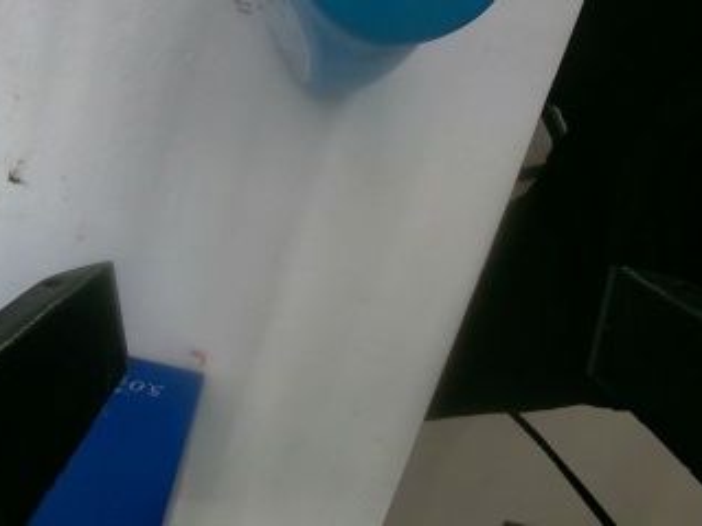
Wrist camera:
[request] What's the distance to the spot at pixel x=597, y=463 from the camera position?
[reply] approx. 1102 mm
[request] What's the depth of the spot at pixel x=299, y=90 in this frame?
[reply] approx. 238 mm
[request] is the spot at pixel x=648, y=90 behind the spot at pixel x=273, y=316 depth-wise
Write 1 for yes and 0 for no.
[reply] 1
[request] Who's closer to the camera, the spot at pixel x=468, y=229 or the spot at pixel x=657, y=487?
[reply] the spot at pixel x=468, y=229
